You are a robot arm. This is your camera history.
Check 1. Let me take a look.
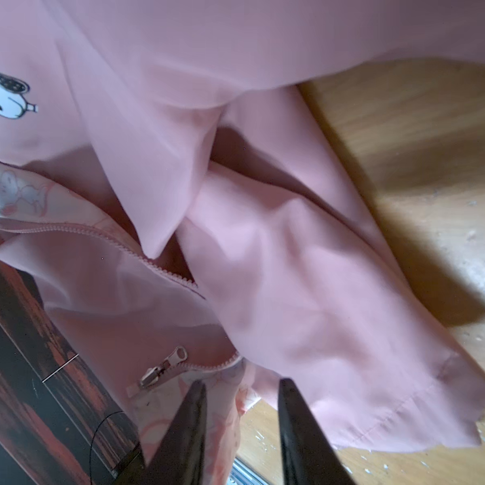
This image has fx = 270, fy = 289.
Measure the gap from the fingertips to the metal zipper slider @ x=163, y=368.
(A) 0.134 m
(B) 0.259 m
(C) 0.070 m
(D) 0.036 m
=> A
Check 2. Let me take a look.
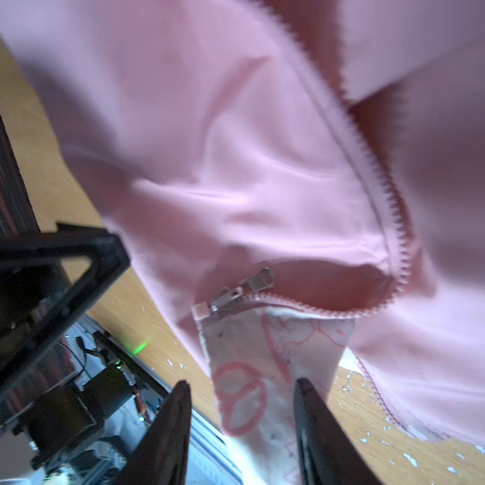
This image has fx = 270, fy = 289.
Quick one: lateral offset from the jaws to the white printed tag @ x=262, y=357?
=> right 0.014 m
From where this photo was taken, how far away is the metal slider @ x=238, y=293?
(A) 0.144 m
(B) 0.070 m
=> A
